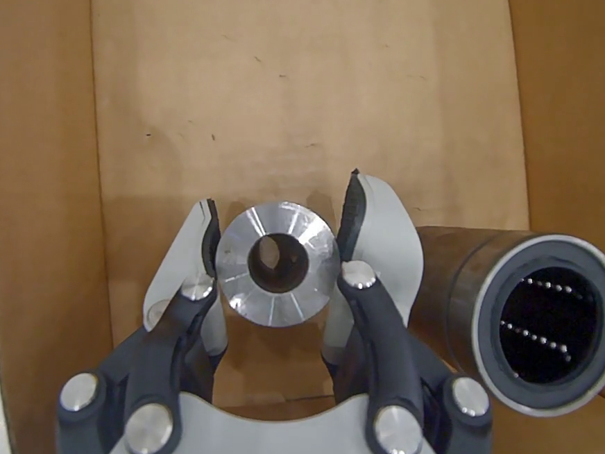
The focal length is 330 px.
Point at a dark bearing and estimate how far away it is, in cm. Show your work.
Pixel: (549, 321)
Endpoints: (512, 407), (526, 231)
Size in the image = sqrt((526 - 512)**2 + (407 - 231)**2) = 177 px
Physical size ~ 4.9 cm
Distance from the camera = focal length * physical size / size in the image = 330 * 4.9 / 177 = 9.1 cm
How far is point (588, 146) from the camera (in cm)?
13.1
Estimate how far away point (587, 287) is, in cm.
9.1
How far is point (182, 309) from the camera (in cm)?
8.4
